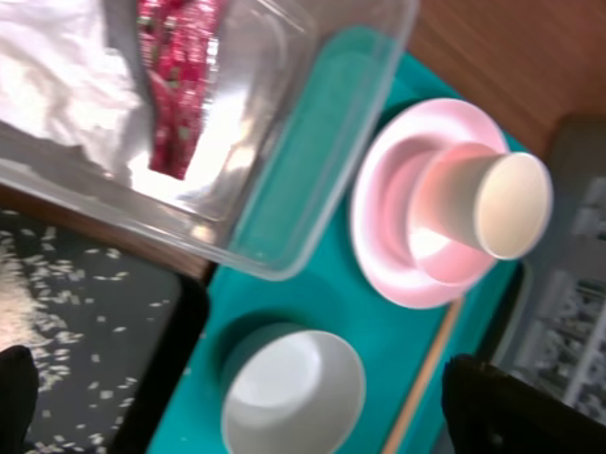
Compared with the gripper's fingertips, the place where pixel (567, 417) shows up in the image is lower.
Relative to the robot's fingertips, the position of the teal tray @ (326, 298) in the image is higher.
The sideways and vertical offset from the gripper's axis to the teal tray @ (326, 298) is 0.074 m to the right and 0.152 m down.
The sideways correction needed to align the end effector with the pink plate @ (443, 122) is 0.178 m to the right.
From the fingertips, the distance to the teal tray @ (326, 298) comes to 0.287 m.
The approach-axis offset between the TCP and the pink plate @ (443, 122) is 0.304 m.
